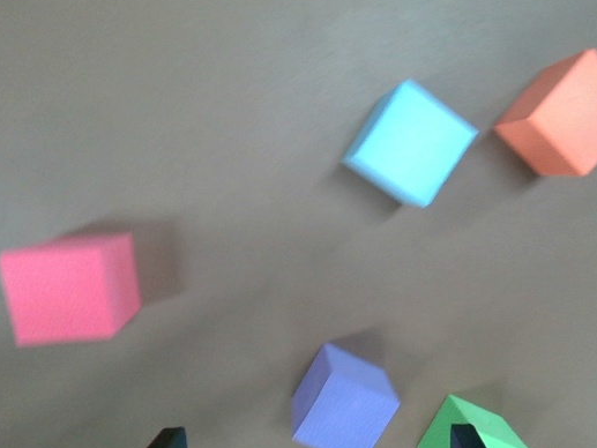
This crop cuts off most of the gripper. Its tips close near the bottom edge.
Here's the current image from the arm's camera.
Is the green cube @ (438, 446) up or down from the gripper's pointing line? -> In gripper coordinates, the vertical direction toward the green cube @ (438, 446) is down.
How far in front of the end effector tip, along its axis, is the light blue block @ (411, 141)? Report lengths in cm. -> 14.6 cm forward.
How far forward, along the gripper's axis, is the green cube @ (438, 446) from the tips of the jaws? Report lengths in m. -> 0.211 m in the pointing direction.
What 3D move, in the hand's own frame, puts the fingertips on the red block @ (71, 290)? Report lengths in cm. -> The fingertips will meet the red block @ (71, 290) after a gripper-frame move of 16.7 cm to the left, 3.3 cm up and 12.8 cm forward.
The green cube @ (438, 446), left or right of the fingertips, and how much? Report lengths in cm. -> I'd say 9.1 cm to the right.
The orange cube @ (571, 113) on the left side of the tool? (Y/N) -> N
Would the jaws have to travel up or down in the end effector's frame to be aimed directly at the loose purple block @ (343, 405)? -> It's down.
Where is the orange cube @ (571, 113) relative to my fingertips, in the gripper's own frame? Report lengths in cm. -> It's 16.5 cm to the right, 15.0 cm up and 15.7 cm forward.
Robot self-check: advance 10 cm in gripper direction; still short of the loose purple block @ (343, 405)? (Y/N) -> Y
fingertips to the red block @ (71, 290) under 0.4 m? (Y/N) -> Y
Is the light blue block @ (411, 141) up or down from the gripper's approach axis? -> The gripper should go up.
